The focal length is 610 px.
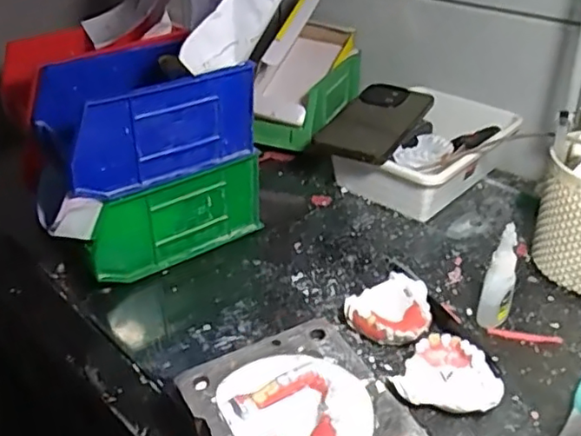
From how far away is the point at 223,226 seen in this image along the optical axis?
0.57 m

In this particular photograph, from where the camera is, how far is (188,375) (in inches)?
15.57

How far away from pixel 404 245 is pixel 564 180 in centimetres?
15.3

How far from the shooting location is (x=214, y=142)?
517 millimetres

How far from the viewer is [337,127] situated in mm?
630

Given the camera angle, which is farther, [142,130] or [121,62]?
[121,62]

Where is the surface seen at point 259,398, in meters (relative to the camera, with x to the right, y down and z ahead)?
(-0.020, 0.113, 0.386)

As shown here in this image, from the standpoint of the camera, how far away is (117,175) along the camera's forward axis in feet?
1.56

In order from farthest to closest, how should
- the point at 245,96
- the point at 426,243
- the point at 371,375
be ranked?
the point at 426,243 > the point at 245,96 > the point at 371,375

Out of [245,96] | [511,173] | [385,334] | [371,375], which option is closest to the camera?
[371,375]

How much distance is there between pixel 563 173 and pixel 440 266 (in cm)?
12.9

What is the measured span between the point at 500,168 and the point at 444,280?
0.23 m

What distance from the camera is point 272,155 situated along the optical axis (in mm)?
701

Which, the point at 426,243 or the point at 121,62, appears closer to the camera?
the point at 121,62

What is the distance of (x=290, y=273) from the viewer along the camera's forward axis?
540 millimetres

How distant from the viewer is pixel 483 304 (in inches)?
18.69

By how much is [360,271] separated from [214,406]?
208 mm

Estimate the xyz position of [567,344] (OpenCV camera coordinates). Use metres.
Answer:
(0.208, 0.095, 0.471)

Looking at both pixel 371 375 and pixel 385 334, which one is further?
pixel 385 334

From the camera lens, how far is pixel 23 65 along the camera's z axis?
0.55 m

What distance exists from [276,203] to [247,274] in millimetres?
198

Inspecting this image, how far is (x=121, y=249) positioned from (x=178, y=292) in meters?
0.06

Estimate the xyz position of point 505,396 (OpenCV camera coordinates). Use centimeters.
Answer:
(14.7, 12.2, 42.9)
